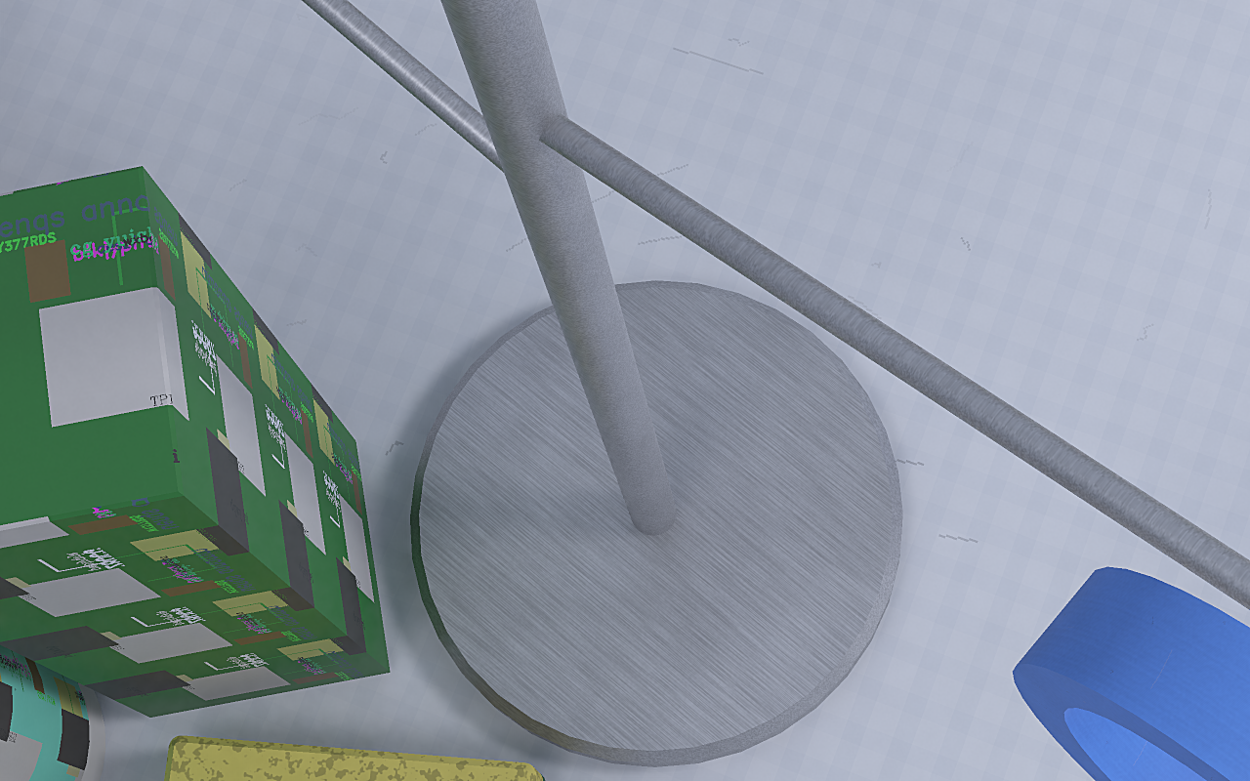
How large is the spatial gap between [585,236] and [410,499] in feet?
0.859

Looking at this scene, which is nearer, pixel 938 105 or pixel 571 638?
pixel 571 638

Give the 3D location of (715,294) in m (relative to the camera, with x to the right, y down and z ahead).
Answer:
(0.025, -0.027, 0.650)

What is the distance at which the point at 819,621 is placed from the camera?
62.3 cm

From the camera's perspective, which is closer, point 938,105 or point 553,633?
point 553,633

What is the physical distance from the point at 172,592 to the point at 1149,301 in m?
0.292

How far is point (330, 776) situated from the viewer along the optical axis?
0.611m

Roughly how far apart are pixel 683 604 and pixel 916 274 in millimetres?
117

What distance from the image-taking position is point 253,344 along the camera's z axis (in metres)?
0.533

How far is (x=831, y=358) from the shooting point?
643 mm

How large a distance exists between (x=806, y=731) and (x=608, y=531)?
7.5 cm

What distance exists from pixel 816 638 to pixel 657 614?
43mm

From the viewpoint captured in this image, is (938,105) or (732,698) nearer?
(732,698)

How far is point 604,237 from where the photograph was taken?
672 millimetres

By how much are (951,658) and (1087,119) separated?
0.160 metres

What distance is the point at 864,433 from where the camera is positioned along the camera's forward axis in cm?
63.5

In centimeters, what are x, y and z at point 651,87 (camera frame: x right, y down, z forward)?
(0.8, -8.8, 68.3)

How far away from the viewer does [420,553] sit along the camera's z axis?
2.090 ft

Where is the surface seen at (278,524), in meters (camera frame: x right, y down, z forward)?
(-0.077, 0.030, 0.522)

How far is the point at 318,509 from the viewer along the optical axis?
1.897 feet

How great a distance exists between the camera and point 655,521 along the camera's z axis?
0.617 meters
